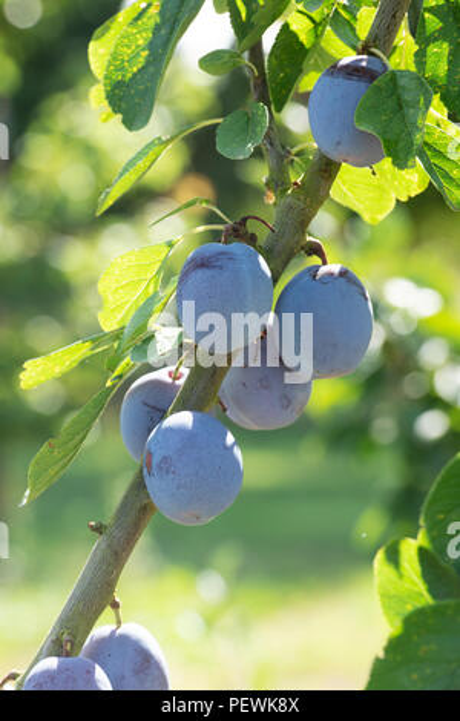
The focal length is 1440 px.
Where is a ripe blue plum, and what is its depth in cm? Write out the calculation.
Pixel: (192, 468)
Edge pixels: (187, 411), (197, 525)
Apparent size = √((197 − 187)² + (525 − 411)²) = 114 px
True size ≈ 4.3 cm
Distance = focal length × true size / apparent size = 1440 × 4.3 / 114 = 54.3 cm
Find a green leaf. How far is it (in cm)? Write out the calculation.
Pixel: (143, 164)
Edge pixels: (97, 209), (220, 118)
Apparent size = √((220 − 97)² + (209 − 118)²) = 153 px
True size ≈ 6.1 cm
Distance = focal length × true size / apparent size = 1440 × 6.1 / 153 = 57.4 cm
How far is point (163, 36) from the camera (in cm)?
54.7
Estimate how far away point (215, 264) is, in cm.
54.1
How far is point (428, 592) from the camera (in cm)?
50.5
